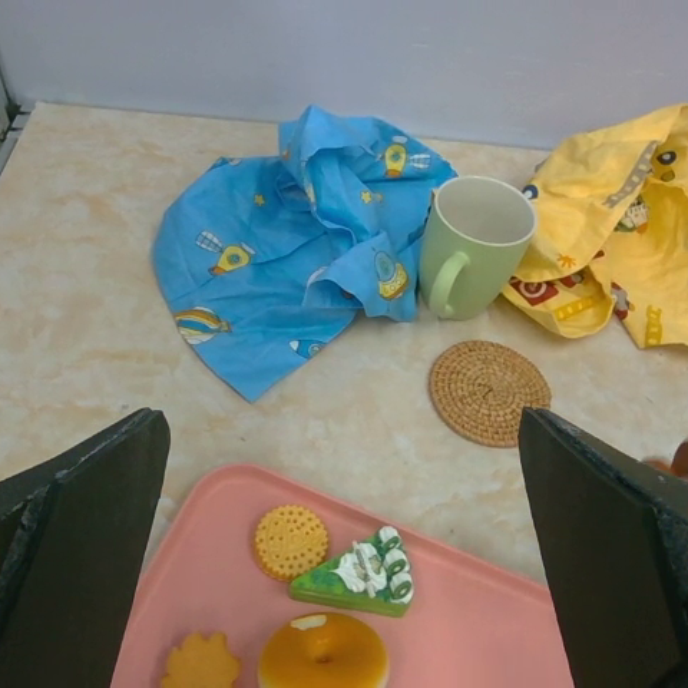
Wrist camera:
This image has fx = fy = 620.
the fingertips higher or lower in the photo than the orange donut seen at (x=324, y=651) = higher
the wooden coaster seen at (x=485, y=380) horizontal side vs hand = right
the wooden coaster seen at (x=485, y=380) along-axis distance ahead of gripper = 21.8 cm
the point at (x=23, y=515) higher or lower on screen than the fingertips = lower
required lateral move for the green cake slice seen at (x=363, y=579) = right
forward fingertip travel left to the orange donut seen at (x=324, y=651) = 0.6 cm
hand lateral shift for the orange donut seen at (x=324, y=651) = left 0.9 cm
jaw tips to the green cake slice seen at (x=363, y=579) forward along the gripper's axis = 4.5 cm
